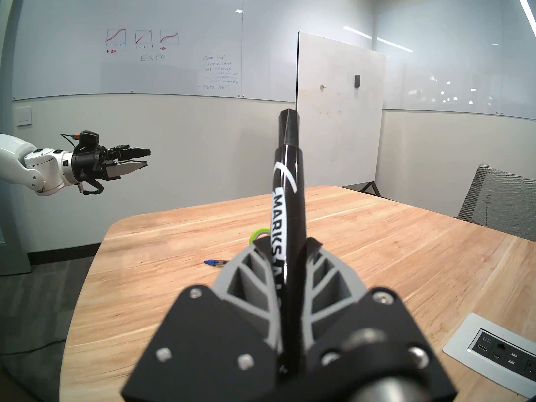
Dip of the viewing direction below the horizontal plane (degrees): 19
